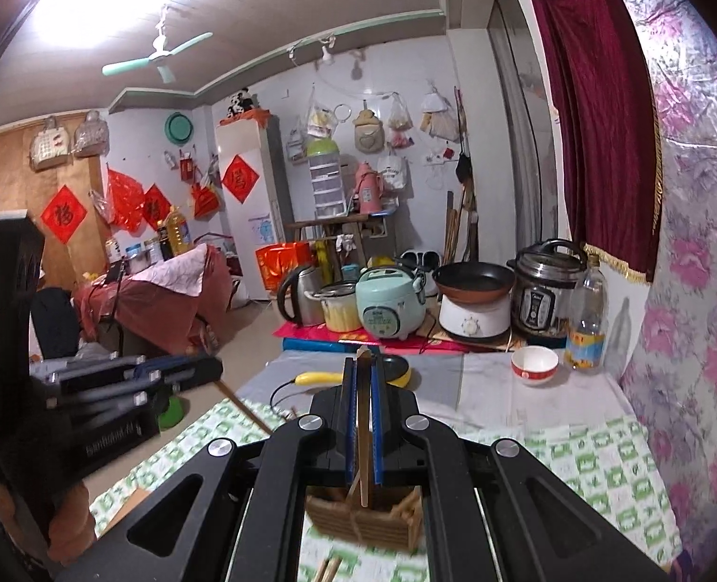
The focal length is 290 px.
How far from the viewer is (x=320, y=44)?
5.399 ft

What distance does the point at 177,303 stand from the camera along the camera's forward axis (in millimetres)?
1517

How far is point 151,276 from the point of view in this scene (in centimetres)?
134.0

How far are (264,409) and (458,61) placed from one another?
7.777ft

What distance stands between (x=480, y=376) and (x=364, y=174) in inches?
66.07

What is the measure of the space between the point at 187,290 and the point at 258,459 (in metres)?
1.846

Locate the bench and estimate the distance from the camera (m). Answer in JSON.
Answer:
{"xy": [576, 462], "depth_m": 0.321}

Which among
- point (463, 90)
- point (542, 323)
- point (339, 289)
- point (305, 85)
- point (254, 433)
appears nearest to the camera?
point (254, 433)

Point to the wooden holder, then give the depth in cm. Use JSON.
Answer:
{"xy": [365, 518], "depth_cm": 25.3}

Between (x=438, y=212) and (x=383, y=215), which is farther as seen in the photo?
(x=438, y=212)

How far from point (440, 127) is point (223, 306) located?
7.127 feet

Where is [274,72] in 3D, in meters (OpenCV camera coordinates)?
(-0.800, -2.045, 2.074)

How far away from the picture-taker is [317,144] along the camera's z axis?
1978 mm

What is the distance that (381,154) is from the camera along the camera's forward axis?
2186 millimetres

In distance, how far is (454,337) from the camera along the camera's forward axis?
2.707 feet

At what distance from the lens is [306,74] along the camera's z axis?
2.063 metres

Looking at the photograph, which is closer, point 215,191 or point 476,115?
point 476,115

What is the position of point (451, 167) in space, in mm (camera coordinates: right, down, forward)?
(735, -981, 2072)

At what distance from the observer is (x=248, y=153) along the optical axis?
7.066 ft
